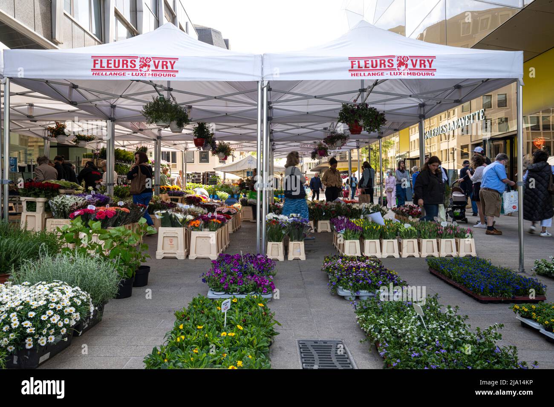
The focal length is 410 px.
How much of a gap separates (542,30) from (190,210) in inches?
388

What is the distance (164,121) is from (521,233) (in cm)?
676

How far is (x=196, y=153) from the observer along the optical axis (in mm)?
49531

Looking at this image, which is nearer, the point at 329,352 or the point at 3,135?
the point at 329,352

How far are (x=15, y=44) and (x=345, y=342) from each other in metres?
12.5

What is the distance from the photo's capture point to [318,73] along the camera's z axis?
5766 mm

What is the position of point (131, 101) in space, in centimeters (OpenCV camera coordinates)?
(-367, -257, 1029)

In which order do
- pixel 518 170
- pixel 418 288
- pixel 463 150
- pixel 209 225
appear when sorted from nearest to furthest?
1. pixel 418 288
2. pixel 518 170
3. pixel 209 225
4. pixel 463 150

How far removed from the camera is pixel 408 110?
1079 cm

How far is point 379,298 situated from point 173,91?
650 cm

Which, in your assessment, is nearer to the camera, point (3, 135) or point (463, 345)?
point (463, 345)

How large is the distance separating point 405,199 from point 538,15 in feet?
24.2

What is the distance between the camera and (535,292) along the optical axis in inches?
179

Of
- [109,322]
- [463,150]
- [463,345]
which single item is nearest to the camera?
[463,345]

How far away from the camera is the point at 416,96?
809 centimetres

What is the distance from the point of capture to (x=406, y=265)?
659 cm

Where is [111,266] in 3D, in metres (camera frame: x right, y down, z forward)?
(-1.75, 0.67, 4.31)

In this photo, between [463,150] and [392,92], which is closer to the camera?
[392,92]

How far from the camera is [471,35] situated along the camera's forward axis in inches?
481

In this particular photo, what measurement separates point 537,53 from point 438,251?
27.7 feet

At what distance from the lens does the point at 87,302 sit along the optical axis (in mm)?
3432

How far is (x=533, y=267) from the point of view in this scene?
621 cm

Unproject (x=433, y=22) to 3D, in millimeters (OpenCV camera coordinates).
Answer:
(5605, -6489, 14562)
